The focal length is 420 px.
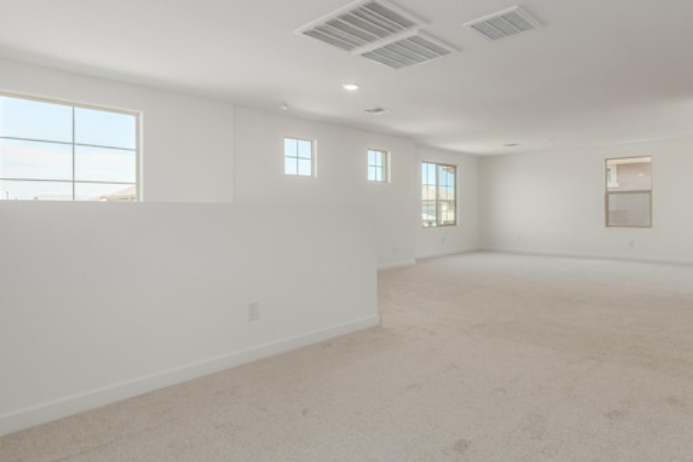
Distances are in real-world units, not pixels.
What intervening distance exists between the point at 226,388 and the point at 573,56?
394 centimetres

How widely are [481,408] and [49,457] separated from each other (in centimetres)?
216

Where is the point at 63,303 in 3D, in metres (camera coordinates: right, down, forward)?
(-1.57, 0.40, 2.52)

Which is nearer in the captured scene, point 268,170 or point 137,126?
point 137,126

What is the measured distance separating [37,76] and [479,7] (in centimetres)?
431

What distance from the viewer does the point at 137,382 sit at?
9.06 ft

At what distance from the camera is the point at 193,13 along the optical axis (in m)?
3.04

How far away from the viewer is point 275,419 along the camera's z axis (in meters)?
2.36

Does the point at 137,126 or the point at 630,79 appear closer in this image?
the point at 630,79

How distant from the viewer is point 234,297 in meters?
3.17

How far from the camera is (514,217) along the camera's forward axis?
10404mm

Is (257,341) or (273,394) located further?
(257,341)

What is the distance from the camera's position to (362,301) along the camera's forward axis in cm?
402

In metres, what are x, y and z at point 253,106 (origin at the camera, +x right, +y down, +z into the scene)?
(-1.28, -1.76, 5.90)

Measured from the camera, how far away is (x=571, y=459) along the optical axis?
6.02ft

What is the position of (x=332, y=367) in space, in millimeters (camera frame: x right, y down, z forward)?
(-82, 977, 3078)

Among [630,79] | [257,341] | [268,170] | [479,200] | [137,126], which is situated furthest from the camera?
[479,200]

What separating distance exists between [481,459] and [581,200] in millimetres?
8906

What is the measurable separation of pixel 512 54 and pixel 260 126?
3.78m

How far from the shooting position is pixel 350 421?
7.54 feet

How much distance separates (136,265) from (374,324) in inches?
85.7

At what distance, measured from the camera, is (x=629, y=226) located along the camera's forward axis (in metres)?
8.52

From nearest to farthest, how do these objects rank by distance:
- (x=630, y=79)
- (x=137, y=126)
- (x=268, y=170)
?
(x=630, y=79) < (x=137, y=126) < (x=268, y=170)
